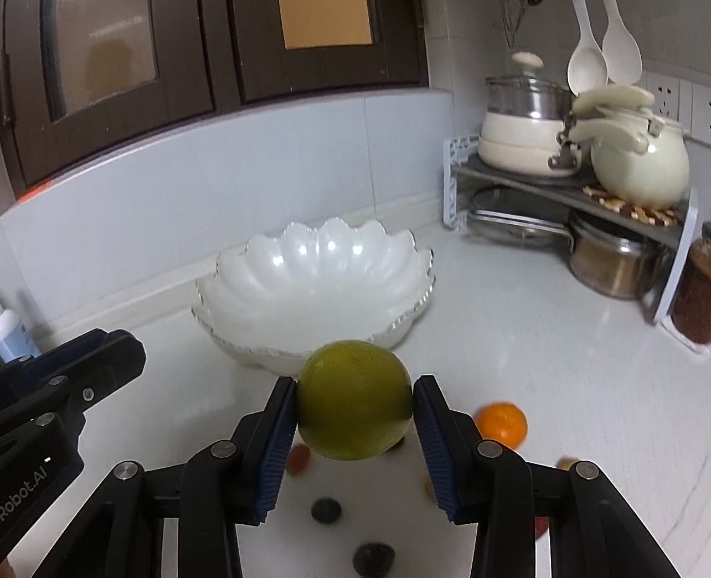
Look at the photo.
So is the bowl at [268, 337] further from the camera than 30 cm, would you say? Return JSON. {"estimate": true}
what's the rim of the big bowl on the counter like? It has a scalloped, petal-like rim with a thin dark metallic edge.
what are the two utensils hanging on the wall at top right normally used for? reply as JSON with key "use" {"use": "stirring and serving food"}
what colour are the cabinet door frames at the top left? The cabinet door frames are dark brown.
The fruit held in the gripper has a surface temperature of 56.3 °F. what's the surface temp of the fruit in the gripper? 56.3 °F
